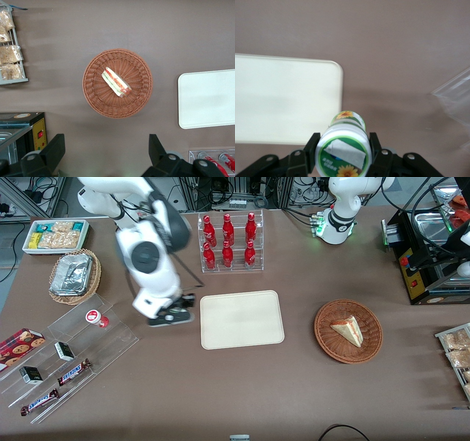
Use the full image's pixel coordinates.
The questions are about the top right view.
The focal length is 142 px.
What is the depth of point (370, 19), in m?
0.406
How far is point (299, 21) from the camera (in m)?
0.397
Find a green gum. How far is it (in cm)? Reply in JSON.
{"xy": [344, 149], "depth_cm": 12.4}
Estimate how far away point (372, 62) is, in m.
0.430
